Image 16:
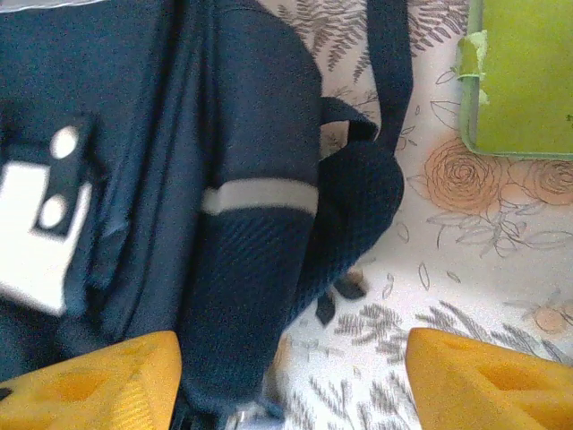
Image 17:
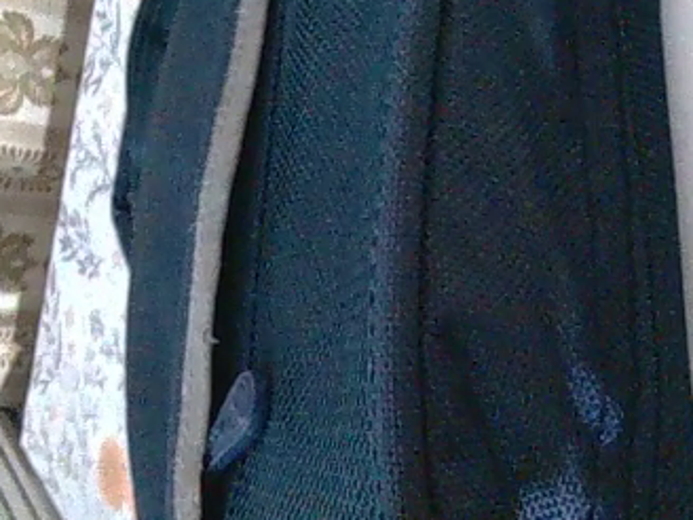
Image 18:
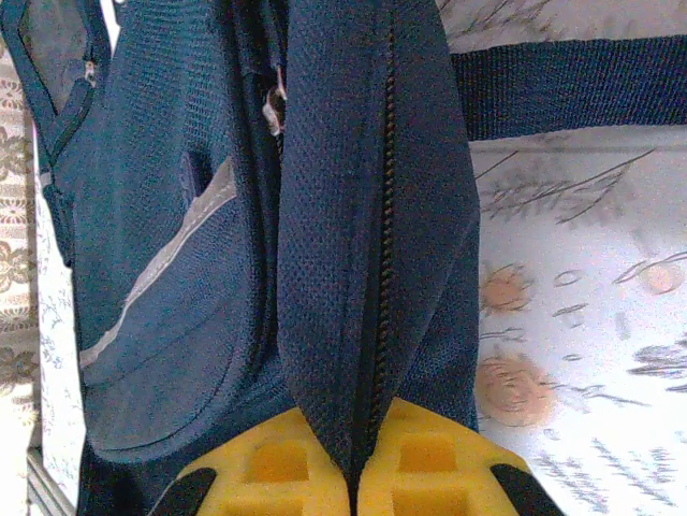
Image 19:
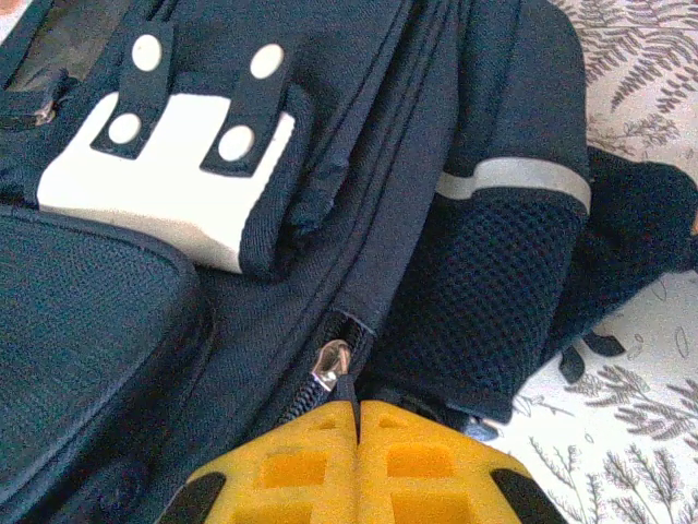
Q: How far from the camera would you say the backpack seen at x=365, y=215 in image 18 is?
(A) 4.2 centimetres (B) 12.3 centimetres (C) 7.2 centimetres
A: C
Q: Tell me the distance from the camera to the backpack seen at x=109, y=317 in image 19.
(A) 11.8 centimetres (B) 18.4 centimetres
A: A
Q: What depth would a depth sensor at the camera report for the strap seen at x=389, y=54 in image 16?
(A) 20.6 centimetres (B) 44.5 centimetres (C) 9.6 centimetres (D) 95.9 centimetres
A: A
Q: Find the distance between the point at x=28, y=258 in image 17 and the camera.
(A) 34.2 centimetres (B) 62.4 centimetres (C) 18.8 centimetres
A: B
